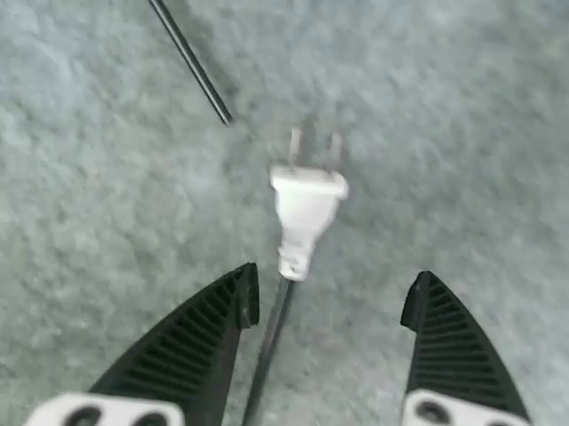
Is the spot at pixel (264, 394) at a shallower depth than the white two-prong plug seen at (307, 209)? no
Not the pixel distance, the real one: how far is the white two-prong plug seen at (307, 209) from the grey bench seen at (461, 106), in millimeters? About 65 millimeters apart.
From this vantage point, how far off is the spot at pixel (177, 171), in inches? It's about 5 inches away.
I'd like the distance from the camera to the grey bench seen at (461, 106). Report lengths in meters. 0.14 meters or so.
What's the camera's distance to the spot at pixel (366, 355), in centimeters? About 18 centimeters.
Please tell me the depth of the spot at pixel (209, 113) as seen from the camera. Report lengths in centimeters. 13 centimeters or so.
